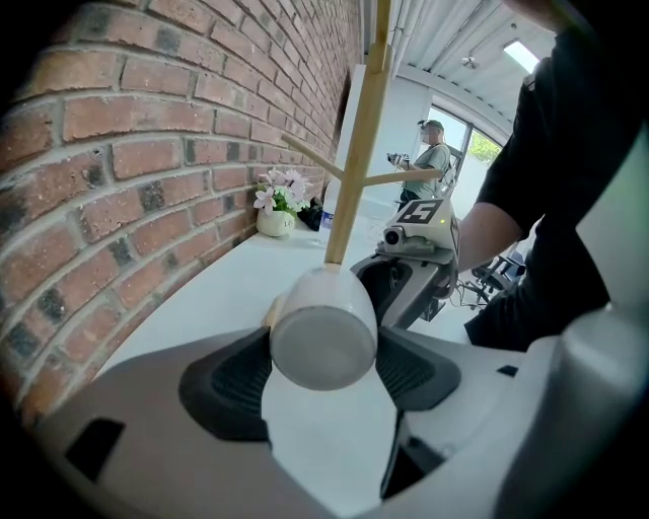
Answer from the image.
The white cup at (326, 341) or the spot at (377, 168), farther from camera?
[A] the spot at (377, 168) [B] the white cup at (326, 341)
[A]
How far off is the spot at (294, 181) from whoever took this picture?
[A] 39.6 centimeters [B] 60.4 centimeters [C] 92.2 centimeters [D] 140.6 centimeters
[A]
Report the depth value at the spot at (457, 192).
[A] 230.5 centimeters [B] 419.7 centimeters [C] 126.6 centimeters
[A]
